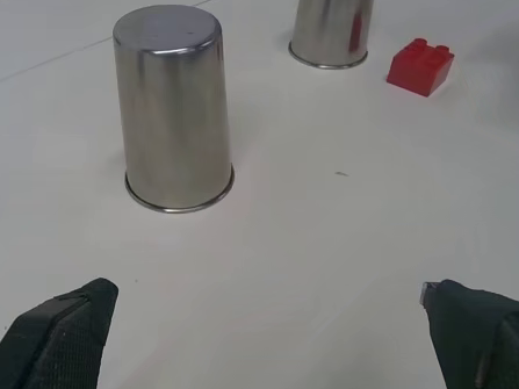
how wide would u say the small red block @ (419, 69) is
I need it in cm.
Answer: 3.8 cm
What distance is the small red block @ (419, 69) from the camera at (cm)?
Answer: 29.5 cm
